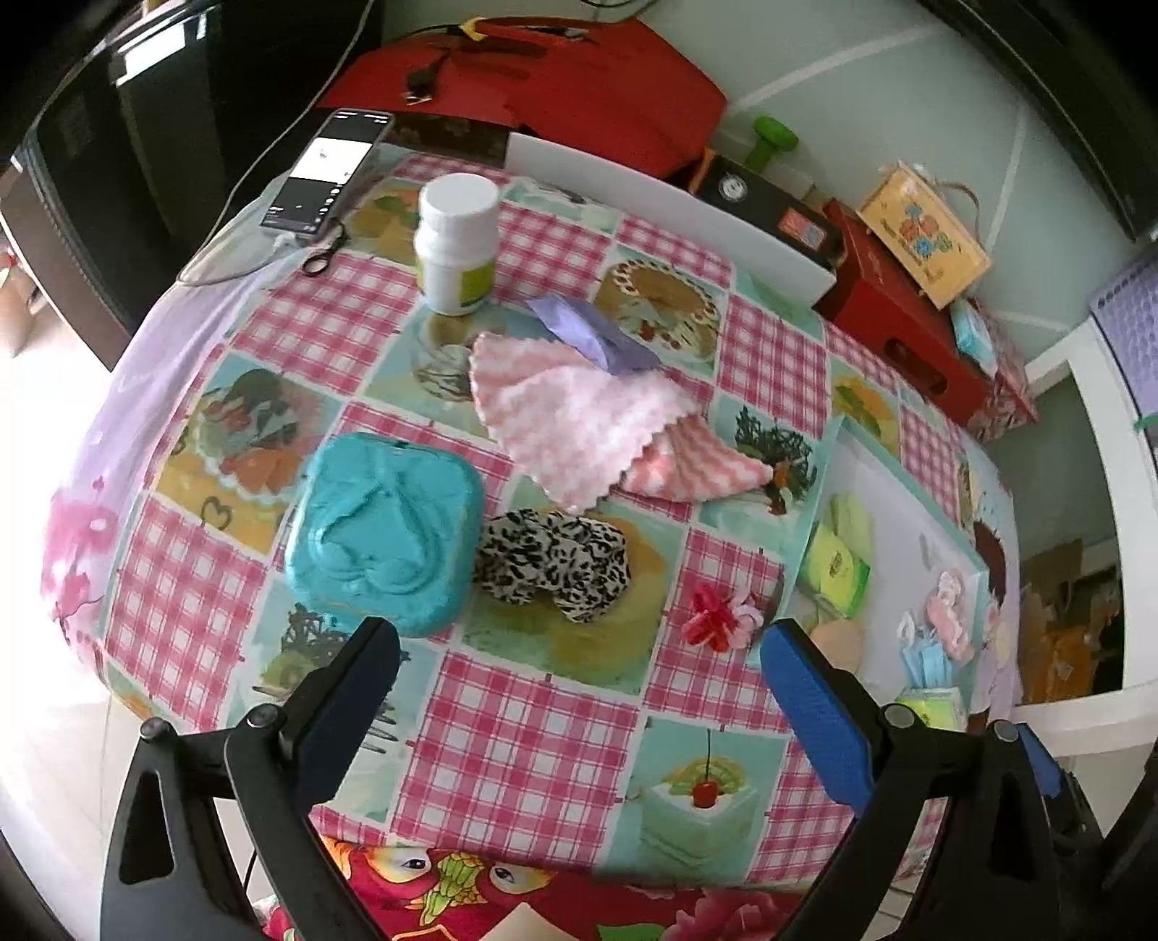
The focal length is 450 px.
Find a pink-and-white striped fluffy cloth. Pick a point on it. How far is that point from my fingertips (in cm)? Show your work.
Where the fingertips would meet: at (576, 613), depth ≈ 13.1 cm
Pink-and-white striped fluffy cloth: at (580, 429), depth ≈ 28.5 cm
Ahead = object depth − fingertip depth = 28.5 − 13.1 = 15.4 cm
Right of the fingertips ≈ 0.3 cm
Down from the fingertips ≈ -7.9 cm
Total distance = √(ahead² + right² + down²) = √(15.4² + 0.3² + (-7.9)²) = 17.3 cm
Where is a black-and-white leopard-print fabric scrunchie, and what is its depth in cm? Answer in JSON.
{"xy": [564, 556], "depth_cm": 23.0}
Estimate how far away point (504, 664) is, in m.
0.242
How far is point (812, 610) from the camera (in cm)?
29.4
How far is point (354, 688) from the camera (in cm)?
8.0
